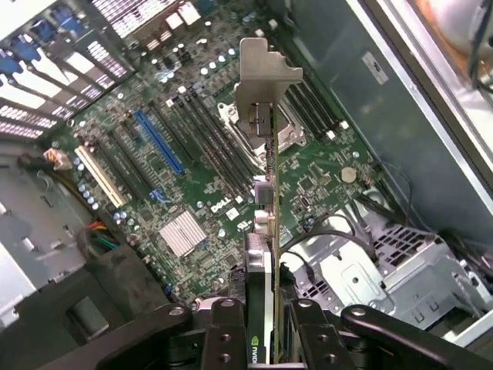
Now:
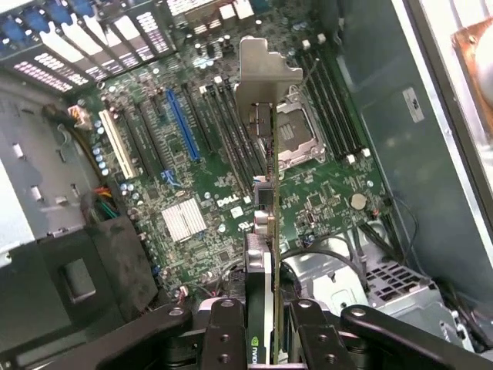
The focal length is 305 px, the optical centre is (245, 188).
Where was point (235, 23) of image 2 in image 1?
[185, 30]
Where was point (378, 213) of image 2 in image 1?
[371, 182]
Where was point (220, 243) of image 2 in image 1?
[224, 247]
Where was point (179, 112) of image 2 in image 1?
[152, 130]
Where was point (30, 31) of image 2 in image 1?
out of view
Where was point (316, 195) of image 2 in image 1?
[306, 178]
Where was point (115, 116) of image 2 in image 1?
[92, 149]
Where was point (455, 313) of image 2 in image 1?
[463, 262]
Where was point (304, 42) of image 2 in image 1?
[257, 31]
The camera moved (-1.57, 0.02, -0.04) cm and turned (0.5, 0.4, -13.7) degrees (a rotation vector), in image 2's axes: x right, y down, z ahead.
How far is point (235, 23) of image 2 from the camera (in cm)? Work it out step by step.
Same point in image 1: (185, 30)
Lens distortion: small
Corrected for the turn = (185, 30) rotated by (-0.5, -0.4, 13.7) degrees = (222, 23)
Shift in x = 222 - 235 = -13 px
Pixels from centre = 222 - 245 = -23 px
Depth = (focal length * move right - pixels from centre * move ahead) / shift = (305 * (-1.57) - (-23) * (-0.04)) / (-13) = (-478.85 - 0.92) / (-13) = -479.77 / (-13) = 36.9 cm
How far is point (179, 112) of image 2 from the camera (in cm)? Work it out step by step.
Same point in image 1: (152, 130)
Lens distortion: small
Corrected for the turn = (152, 130) rotated by (-0.5, -0.4, 13.7) degrees = (166, 112)
Shift in x = 166 - 179 = -13 px
Pixels from centre = 166 - 245 = -79 px
Depth = (focal length * move right - pixels from centre * move ahead) / shift = (305 * (-1.57) - (-79) * (-0.04)) / (-13) = (-478.85 - 3.16) / (-13) = -482.01 / (-13) = 37.1 cm
